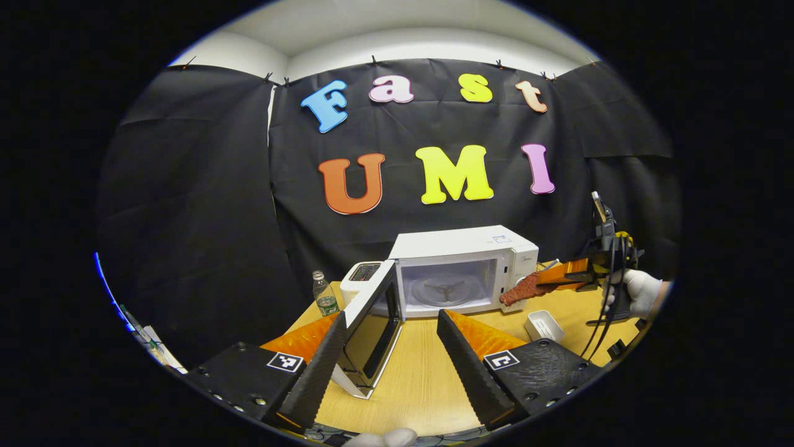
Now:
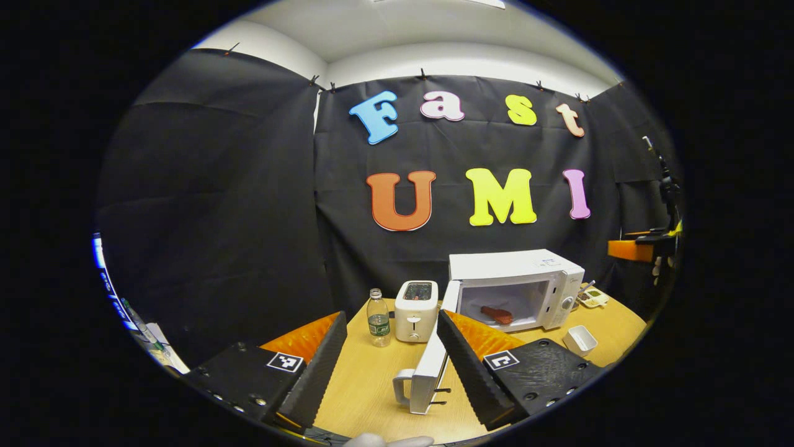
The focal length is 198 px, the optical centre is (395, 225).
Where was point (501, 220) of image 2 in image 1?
[455, 197]
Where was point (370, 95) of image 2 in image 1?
[321, 85]
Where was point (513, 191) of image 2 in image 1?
[467, 167]
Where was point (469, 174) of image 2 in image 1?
[419, 153]
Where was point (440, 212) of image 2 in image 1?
[392, 192]
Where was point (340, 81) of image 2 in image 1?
[296, 75]
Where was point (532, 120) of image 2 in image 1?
[487, 97]
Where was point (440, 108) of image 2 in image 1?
[389, 91]
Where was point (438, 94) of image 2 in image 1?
[388, 78]
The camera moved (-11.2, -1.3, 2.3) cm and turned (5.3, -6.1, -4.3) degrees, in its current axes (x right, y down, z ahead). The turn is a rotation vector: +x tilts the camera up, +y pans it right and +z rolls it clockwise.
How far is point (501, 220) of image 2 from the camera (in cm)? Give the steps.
Match in image 1: (455, 197)
Lens distortion: too large to triangulate
Estimated depth ≈ 80.2 cm
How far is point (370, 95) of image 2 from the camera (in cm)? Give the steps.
Match in image 1: (321, 85)
Lens distortion: too large to triangulate
Estimated depth ≈ 83.9 cm
